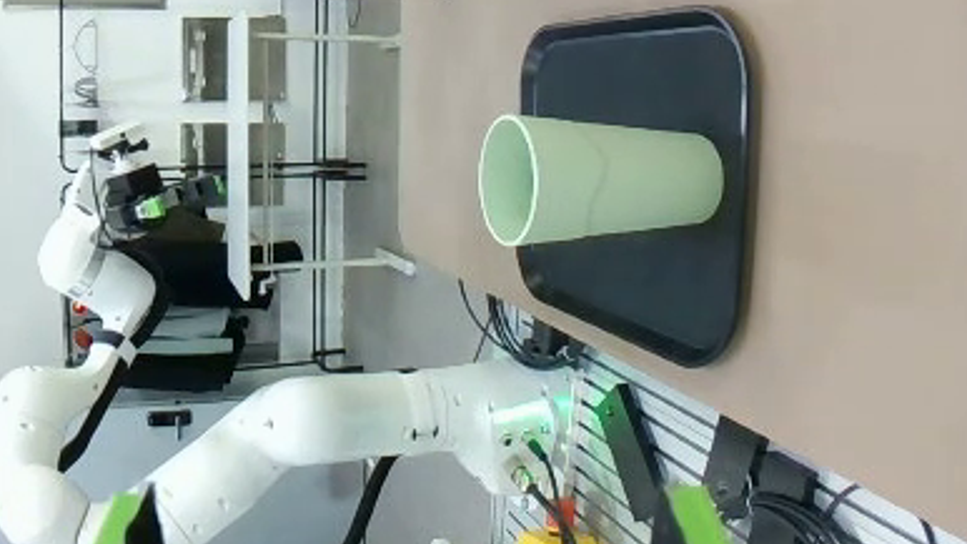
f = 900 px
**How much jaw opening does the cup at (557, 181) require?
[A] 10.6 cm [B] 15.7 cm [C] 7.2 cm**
[C] 7.2 cm

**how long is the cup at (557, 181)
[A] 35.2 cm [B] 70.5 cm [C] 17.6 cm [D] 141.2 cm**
[C] 17.6 cm

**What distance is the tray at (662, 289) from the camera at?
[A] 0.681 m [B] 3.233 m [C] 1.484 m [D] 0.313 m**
[A] 0.681 m

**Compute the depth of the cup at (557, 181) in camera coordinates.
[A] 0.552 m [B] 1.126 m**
[A] 0.552 m

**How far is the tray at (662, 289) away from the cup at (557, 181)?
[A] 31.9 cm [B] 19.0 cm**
[B] 19.0 cm

